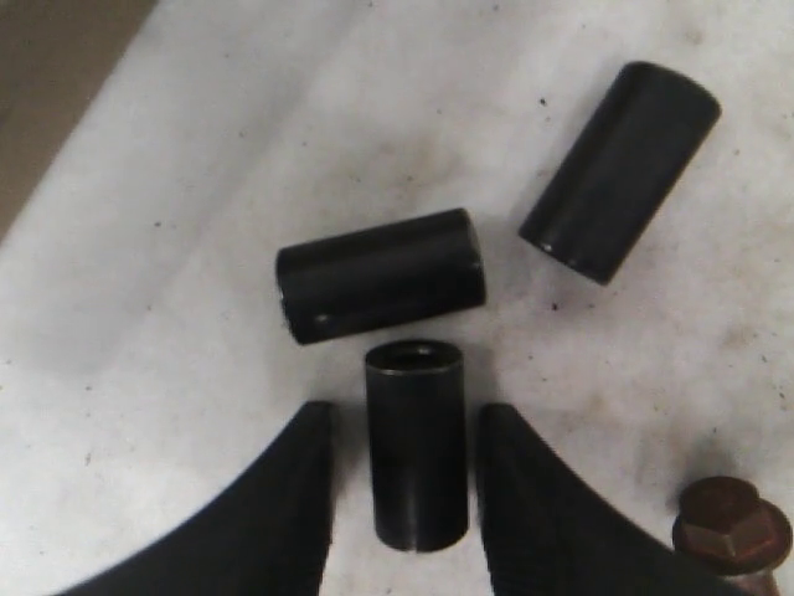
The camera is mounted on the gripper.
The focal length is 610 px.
Not the length, the width: how wide is the short black cylindrical sleeve (cm)? approx. 1.7cm
longest dimension the short black cylindrical sleeve
[cm] approx. 3.7cm
